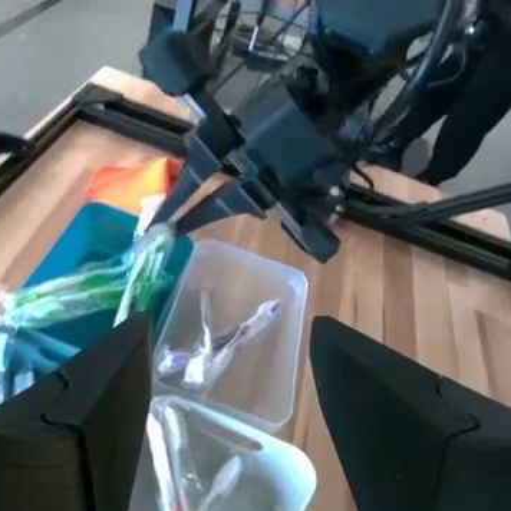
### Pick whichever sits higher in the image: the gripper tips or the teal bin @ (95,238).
the teal bin @ (95,238)

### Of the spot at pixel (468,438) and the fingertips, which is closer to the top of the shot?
the fingertips

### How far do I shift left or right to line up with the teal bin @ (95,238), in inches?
4.8 in to the left

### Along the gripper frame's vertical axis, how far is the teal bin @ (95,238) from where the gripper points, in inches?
3.9 in down

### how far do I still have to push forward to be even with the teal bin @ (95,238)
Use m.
0.407 m

